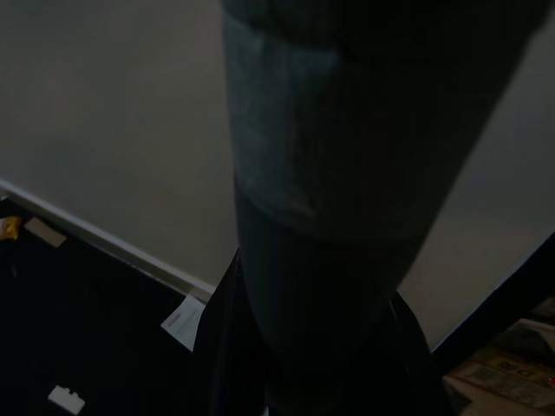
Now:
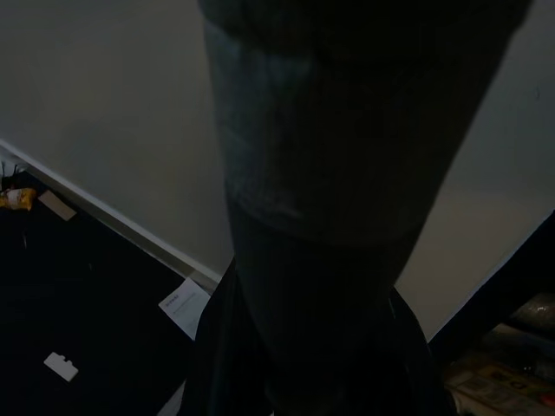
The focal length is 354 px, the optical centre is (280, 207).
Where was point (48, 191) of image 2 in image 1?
[34, 218]
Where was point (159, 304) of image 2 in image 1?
[162, 324]
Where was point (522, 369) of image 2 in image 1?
[528, 356]
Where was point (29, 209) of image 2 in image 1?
[15, 238]
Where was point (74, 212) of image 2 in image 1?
[64, 238]
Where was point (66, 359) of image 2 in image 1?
[71, 391]
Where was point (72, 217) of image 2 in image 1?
[62, 243]
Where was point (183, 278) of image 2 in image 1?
[183, 296]
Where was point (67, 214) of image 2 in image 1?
[56, 240]
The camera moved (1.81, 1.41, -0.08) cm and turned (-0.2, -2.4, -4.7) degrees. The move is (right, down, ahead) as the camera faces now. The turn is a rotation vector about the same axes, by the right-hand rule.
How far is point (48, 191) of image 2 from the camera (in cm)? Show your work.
Match in image 1: (34, 218)
Lens distortion: small
With the camera's turn undone = (34, 218) rotated by (0.2, 2.4, 4.7) degrees = (55, 197)
Disparity in x = 55 − 48 = 7 px, too small to triangulate
Estimated depth ≈ 81.7 cm
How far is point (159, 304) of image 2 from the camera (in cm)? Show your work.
Match in image 1: (162, 324)
Lens distortion: small
With the camera's turn undone = (162, 324) rotated by (0.2, 2.4, 4.7) degrees = (169, 312)
Disparity in x = 169 − 159 = 10 px
Pixels from centre = 169 − 280 = -111 px
Depth = (focal length × move right − pixels from centre × move ahead) / disparity = (354 × 1.81 − (-111) × (-0.08)) / 10 = (640.74 − 8.88) / 10 = 631.86 / 10 = 63.2 cm
